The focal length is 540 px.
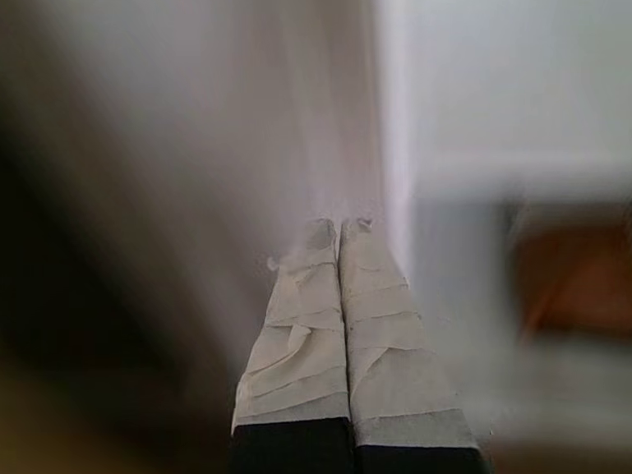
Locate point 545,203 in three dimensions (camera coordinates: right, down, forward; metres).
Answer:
(0.439, -0.063, 1.069)

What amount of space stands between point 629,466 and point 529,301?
29.8 centimetres

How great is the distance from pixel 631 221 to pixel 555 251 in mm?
123

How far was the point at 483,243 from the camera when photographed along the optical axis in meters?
1.097

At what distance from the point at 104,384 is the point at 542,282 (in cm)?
77.7

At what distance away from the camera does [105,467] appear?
3.141ft

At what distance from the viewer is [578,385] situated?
2.923 ft

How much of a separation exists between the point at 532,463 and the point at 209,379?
54.8cm

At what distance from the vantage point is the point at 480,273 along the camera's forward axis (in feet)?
3.457

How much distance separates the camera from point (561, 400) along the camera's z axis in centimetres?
87.8

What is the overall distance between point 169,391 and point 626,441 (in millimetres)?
716

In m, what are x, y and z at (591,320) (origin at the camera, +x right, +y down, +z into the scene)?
(0.424, 0.131, 0.851)

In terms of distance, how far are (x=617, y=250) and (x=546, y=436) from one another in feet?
1.034

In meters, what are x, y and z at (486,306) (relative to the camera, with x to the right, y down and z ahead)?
(0.310, 0.130, 1.003)

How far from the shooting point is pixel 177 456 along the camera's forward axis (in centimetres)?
96.4

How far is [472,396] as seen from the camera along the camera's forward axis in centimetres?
89.8

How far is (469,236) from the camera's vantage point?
1110 millimetres

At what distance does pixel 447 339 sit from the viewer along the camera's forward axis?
3.156ft
